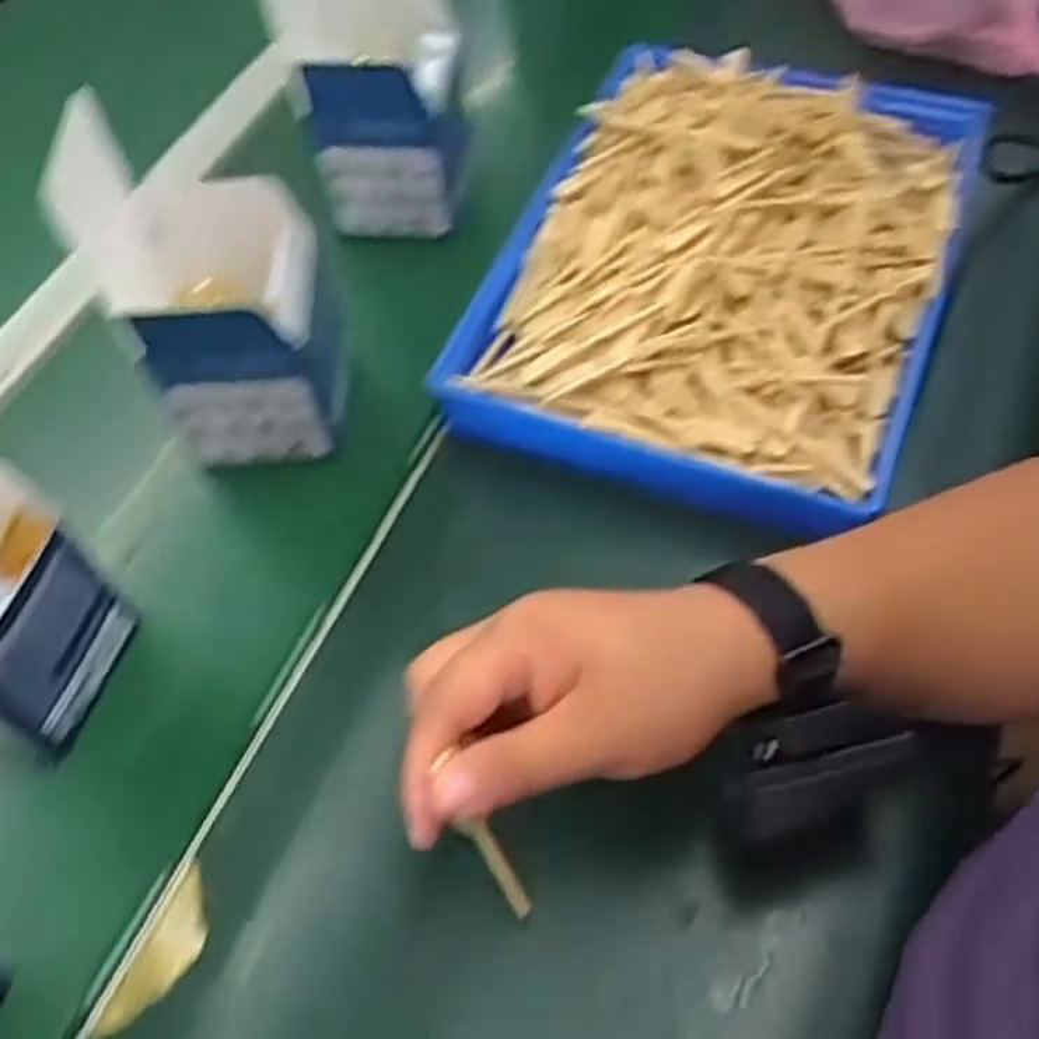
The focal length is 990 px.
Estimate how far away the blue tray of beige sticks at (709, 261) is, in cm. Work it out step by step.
Edges: (514, 225), (931, 349)
Physical size ≈ 24.3 cm
Apparent size = √((931 − 514)² + (349 − 225)²) = 435 px
Distance from the camera = focal length × physical size ÷ apparent size = 990 × 24.3 ÷ 435 = 55.3 cm
